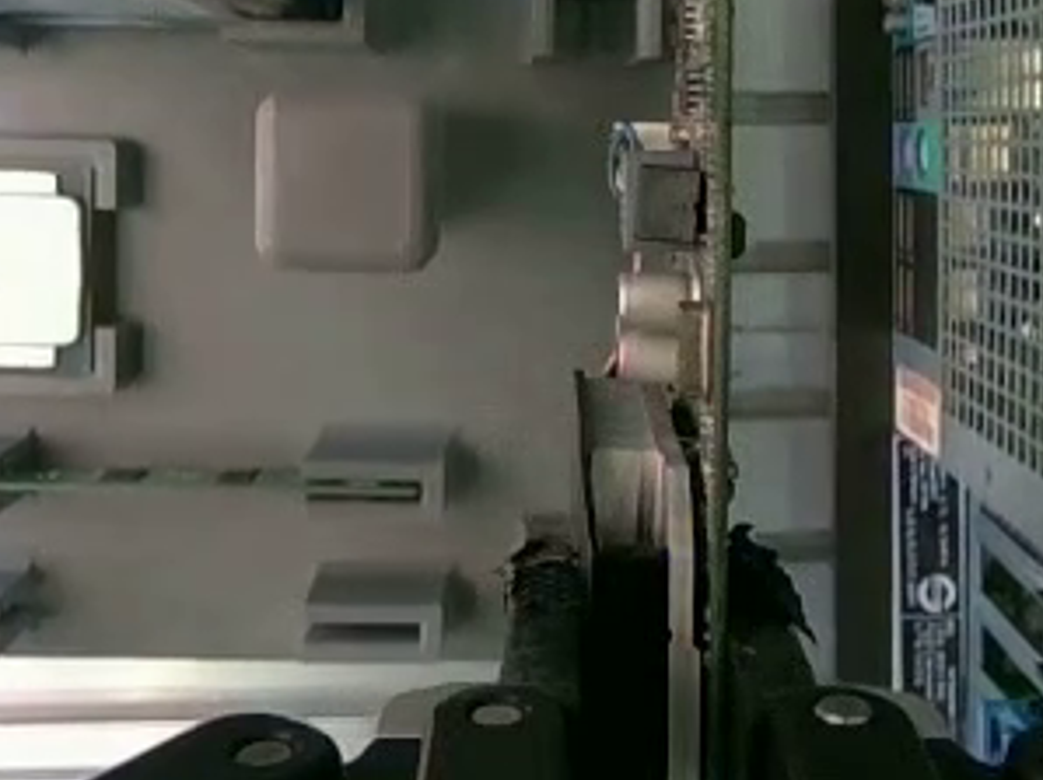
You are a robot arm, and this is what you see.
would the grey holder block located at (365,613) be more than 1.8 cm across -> yes
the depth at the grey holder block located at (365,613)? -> 34.4 cm
